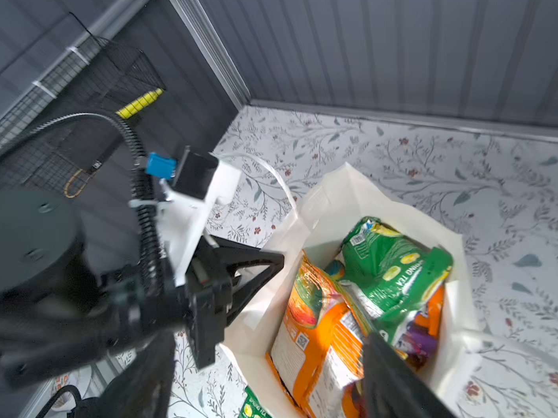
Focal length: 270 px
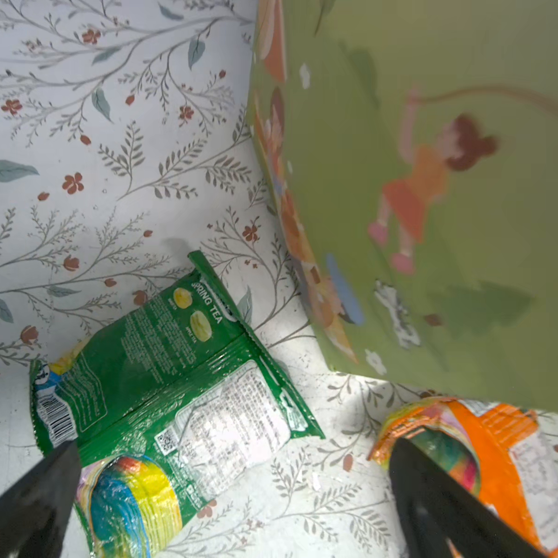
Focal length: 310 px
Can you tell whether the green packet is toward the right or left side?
left
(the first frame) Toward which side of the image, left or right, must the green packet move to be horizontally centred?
left
